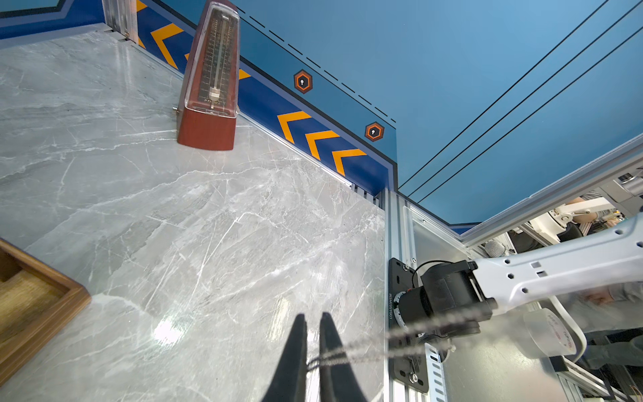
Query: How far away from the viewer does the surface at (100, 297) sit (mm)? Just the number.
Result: 233
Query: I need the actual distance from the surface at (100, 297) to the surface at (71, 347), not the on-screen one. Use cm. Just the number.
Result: 4.2
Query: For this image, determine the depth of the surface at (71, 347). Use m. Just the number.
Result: 0.206
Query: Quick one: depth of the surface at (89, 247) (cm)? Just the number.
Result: 25.1
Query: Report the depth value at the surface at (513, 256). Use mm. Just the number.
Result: 293
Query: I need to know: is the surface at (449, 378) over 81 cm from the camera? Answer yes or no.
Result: no
